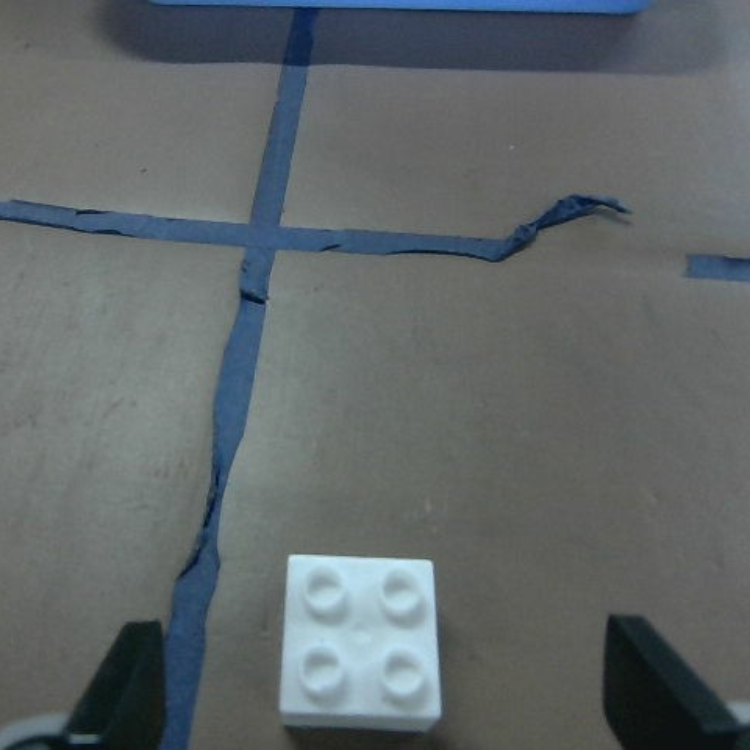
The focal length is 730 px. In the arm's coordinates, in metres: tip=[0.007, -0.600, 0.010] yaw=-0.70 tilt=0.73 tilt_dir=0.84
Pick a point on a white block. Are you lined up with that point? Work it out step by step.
White block: at (360, 647)
Where the gripper would land if lowered vertically: (380, 636)
Error right in the image ≈ -0.005 m
Error up in the image ≈ -0.004 m
Image right, in the arm's axes = (cos(yaw), sin(yaw)) = (cos(-0.70), sin(-0.70)) = (0.765, -0.644)
Image up, in the arm's axes = (-sin(yaw), cos(yaw)) = (0.644, 0.765)
Move = error right × image right + error up × image up = -0.005 × (0.765, -0.644) + (-0.004) × (0.644, 0.765) = (-0.006, 0.000) m
Goal = tip + move = (0.007, -0.600) + (-0.006, 0.000) = (0.001, -0.600) m
Length of the move = √((-0.006)² + 0.000²) = 0.006 m
Lined up (within 0.02 m)? 0.006 < 0.02, so yes
